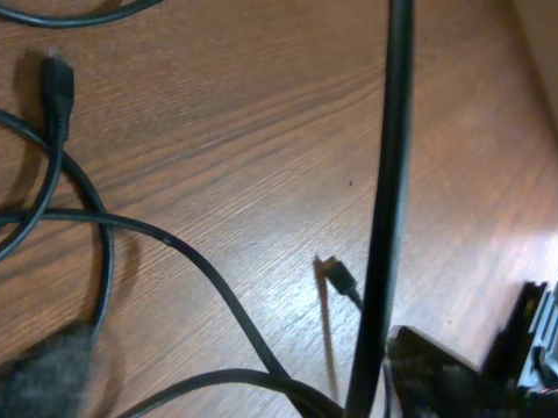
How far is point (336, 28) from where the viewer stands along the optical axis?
13.28 inches

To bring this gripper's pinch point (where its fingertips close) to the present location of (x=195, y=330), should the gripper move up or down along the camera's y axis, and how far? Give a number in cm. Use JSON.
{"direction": "down", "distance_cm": 3.4}

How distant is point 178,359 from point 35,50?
0.573ft

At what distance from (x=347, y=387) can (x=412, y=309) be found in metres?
0.104

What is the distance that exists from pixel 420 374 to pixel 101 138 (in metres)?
0.178

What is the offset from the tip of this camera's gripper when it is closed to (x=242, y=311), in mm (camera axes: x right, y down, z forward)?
(-14, 29, 135)

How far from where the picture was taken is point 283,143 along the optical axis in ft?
0.898

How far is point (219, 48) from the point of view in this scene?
250mm

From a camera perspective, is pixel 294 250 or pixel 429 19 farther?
pixel 429 19

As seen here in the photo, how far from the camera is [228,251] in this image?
0.230 m

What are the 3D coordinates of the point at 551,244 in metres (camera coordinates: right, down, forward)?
(0.413, 0.054, 0.604)

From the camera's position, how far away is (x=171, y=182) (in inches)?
8.36

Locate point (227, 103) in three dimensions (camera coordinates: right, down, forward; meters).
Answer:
(-0.034, -0.069, 0.247)

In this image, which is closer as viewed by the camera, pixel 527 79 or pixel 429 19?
pixel 429 19

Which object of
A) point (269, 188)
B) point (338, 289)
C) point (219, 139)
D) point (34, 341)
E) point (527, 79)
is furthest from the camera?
point (527, 79)

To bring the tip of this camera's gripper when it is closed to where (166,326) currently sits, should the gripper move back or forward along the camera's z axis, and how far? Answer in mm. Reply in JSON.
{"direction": "forward", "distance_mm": 103}

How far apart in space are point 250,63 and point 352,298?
0.191m

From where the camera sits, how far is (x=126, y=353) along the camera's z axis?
18.2 cm

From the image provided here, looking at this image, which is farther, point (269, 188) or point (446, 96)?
point (446, 96)

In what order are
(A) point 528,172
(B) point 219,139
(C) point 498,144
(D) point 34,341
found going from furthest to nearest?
(A) point 528,172
(C) point 498,144
(B) point 219,139
(D) point 34,341

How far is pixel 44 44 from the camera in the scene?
0.180 metres

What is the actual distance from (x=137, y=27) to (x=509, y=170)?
0.518 m

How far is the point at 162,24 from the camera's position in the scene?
22.5cm

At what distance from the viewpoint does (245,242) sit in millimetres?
240

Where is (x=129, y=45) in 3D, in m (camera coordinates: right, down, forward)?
(-0.086, -0.094, 0.209)

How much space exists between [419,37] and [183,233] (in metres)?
0.367

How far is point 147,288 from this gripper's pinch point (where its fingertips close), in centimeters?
11.7
